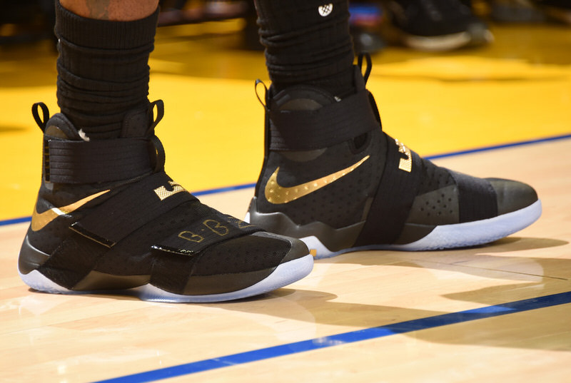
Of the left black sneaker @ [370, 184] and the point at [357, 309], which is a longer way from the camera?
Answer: The left black sneaker @ [370, 184].
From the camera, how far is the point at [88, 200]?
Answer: 1.38 meters from the camera.
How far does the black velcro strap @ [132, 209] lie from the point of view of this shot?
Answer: Depth: 1.39 meters.
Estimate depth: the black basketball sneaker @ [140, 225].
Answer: Maybe 1.39 meters.
